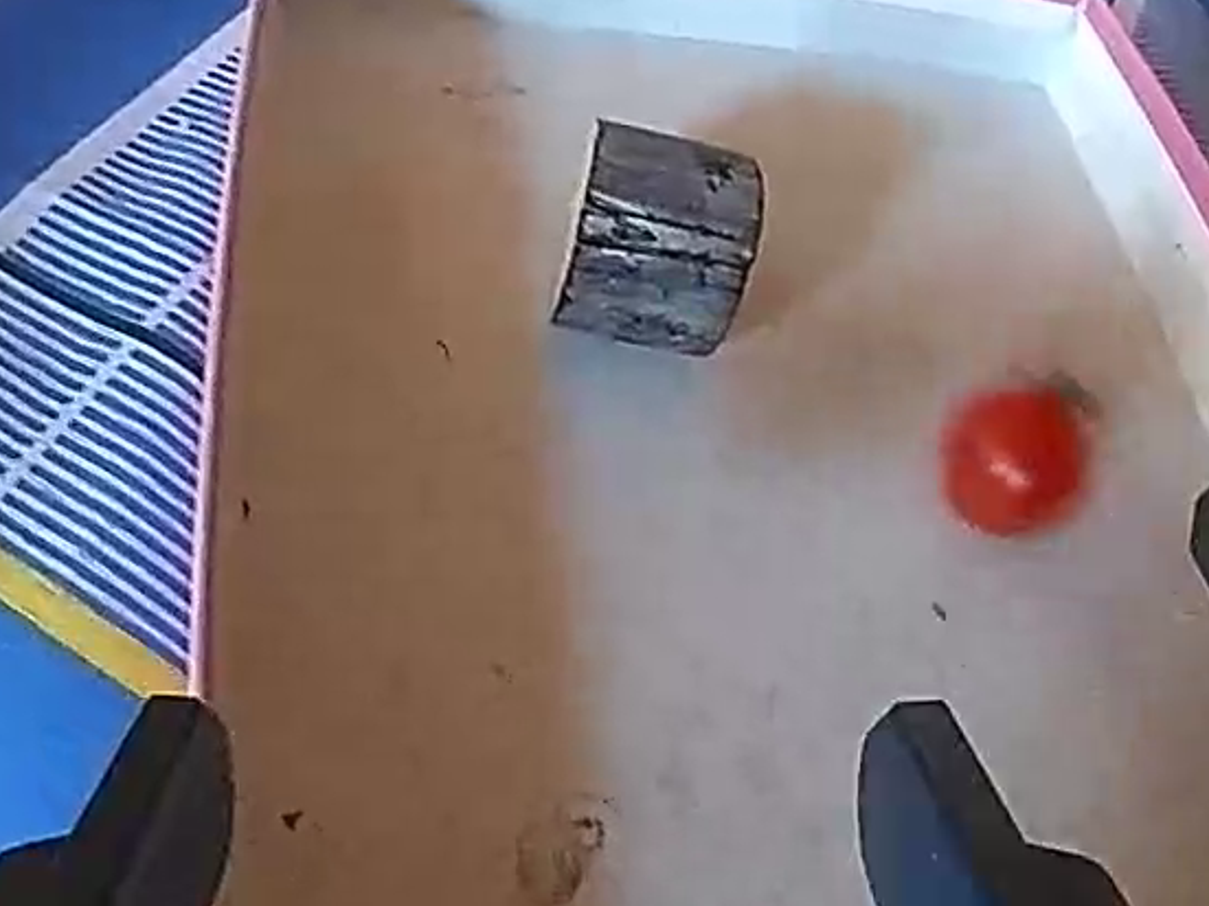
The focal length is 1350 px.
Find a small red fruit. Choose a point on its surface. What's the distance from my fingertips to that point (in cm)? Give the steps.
Where the fingertips would meet: at (536, 722), depth: about 13.1 cm
Small red fruit: at (1019, 437), depth: about 21.0 cm
Ahead = object depth - fingertip depth = 21.0 - 13.1 = 7.9 cm
Right of the fingertips: about 7.8 cm
Down from the fingertips: about -2.4 cm
Straight-line distance = sqrt(ahead^2 + right^2 + down^2) = sqrt(7.9^2 + 7.8^2 + (-2.4)^2) = 11.4 cm
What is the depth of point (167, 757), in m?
0.100
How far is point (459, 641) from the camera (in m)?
0.190
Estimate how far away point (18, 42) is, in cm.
24.1
